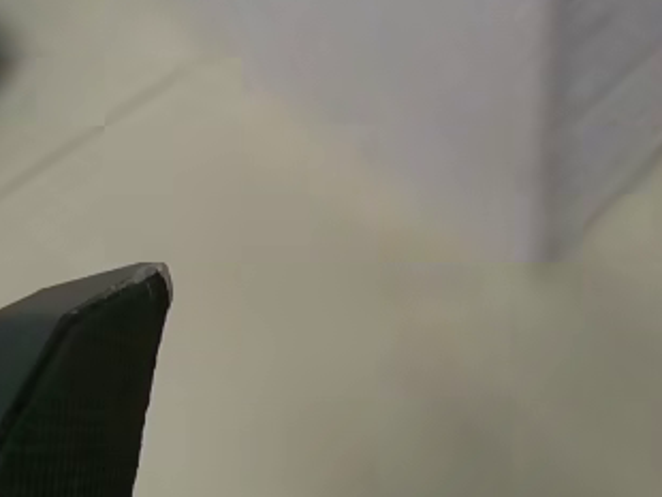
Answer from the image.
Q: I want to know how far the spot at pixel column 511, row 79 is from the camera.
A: 19.0 cm from the camera.
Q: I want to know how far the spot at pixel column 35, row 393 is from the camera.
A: 6.7 cm from the camera.
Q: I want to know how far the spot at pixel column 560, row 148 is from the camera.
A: 20.9 cm from the camera.
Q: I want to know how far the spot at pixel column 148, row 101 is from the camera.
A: 32.2 cm from the camera.
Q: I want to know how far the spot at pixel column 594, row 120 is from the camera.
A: 21.3 cm from the camera.
